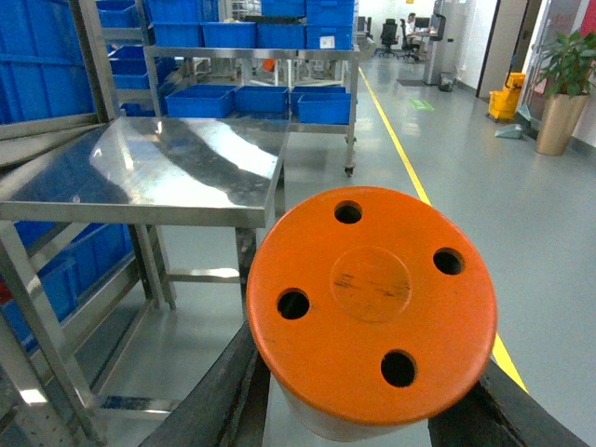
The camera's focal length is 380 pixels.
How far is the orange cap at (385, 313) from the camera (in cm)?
6.6
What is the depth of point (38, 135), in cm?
86.6
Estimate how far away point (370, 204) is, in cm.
6.8
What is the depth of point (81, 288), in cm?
118.2
